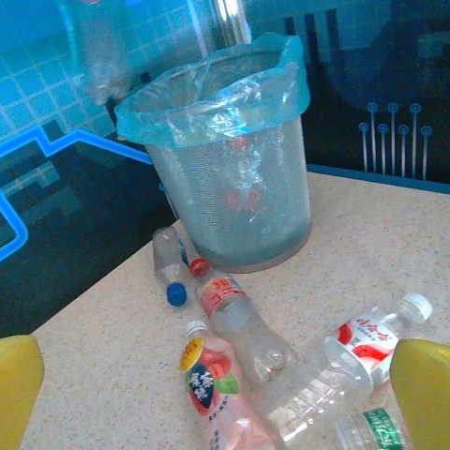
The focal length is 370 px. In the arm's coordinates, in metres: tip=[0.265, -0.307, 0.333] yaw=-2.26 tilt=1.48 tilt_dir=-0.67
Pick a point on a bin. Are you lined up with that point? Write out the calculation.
Bin: at (228, 187)
Going straight down, the gripper lands: below the image
Offset right in the image ≈ -0.019 m
Offset up in the image ≈ 0.387 m
Image right, in the arm's axes = (cos(yaw), sin(yaw)) = (cos(-2.26), sin(-2.26)) = (-0.636, -0.772)
Image up, in the arm's axes = (-sin(yaw), cos(yaw)) = (0.772, -0.636)
Move = offset right · image right + offset up · image up = -0.019 · (-0.636, -0.772) + 0.387 · (0.772, -0.636) = (0.311, -0.231) m
Target = tip + move = (0.265, -0.307) + (0.311, -0.231) = (0.576, -0.538) m
Length of the move = √(0.311² + (-0.231)²) = 0.387 m
Lined up (within 0.02 m)? 0.387 ≥ 0.02, so no
